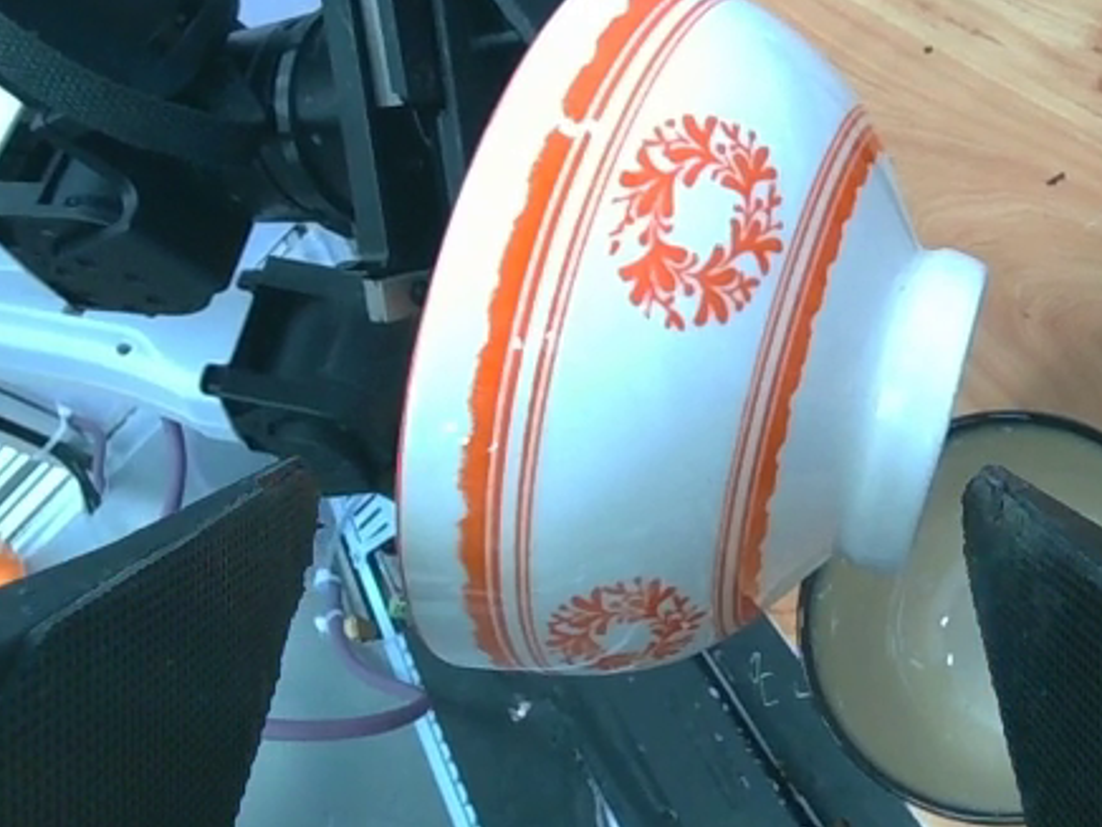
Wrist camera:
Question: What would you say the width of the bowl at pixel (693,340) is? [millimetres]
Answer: Around 67 millimetres.

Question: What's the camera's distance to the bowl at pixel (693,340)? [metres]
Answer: Around 0.125 metres.

